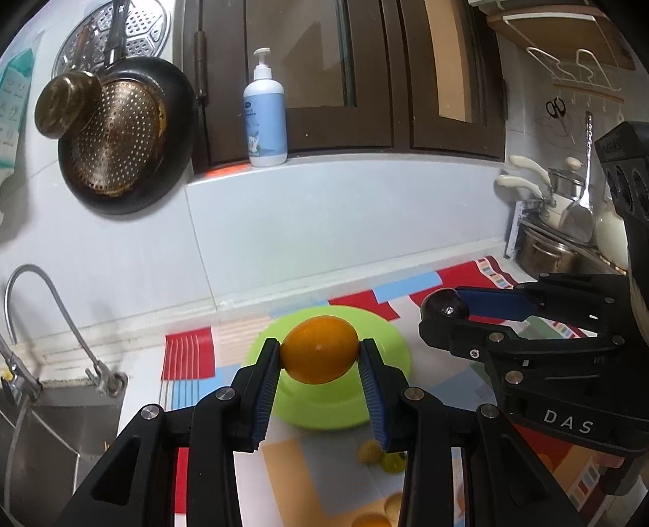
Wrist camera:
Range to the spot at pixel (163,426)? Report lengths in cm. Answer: 5.6 cm
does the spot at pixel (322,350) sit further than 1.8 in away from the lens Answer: Yes
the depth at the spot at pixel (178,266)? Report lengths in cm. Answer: 35.1 cm
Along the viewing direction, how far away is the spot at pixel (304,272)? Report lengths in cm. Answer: 43.1 cm
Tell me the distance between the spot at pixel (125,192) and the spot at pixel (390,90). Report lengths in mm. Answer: 475 mm
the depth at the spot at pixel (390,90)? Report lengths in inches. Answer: 16.0 in
